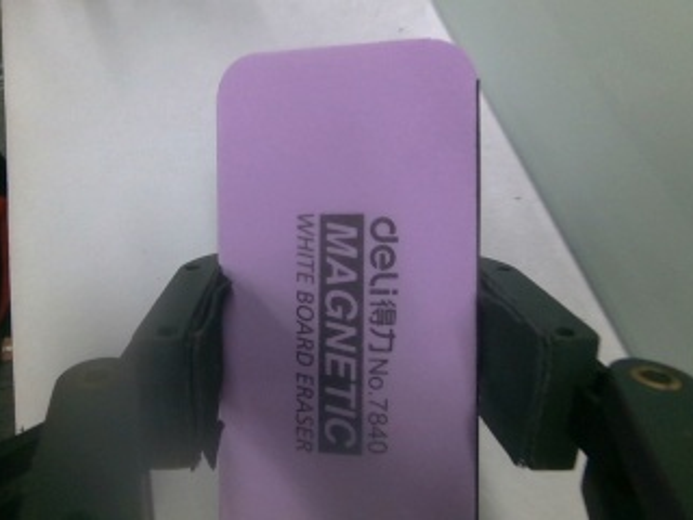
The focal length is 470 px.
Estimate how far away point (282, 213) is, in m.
0.090
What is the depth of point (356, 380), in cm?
8.6
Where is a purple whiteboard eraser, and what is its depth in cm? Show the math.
Position in the image: (347, 120)
Edges: (232, 280), (475, 280)
Apparent size = 475 − 232 = 243 px
Actual size ≈ 4.5 cm
Depth = focal length × actual size ÷ apparent size = 470 × 4.5 ÷ 243 = 8.7 cm
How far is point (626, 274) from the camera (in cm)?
13.2
